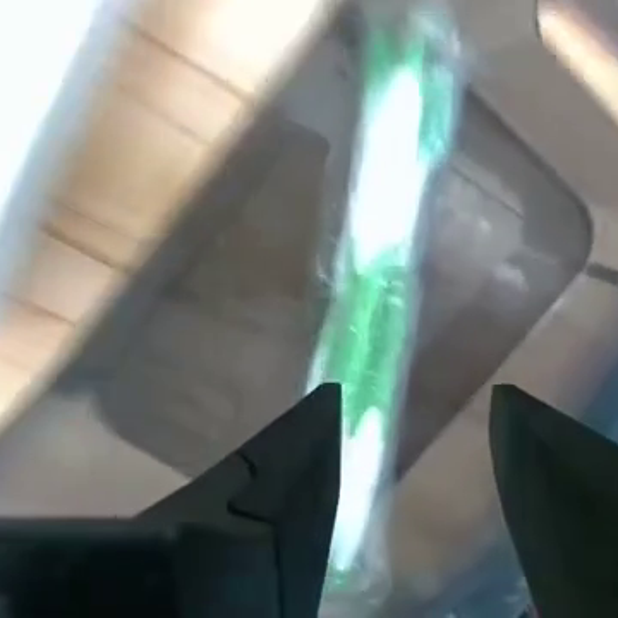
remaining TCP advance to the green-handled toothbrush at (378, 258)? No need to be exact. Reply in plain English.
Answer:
To be level with the green-handled toothbrush at (378, 258), the gripper must still advance 9 centimetres.
